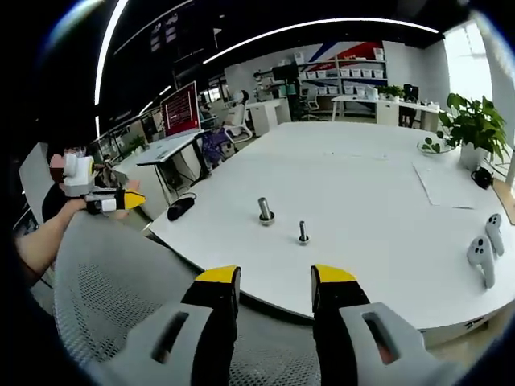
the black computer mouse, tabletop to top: 3.2 cm
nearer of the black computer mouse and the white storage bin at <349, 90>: The black computer mouse
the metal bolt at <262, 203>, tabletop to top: 6.6 cm
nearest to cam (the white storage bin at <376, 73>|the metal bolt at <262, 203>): The metal bolt
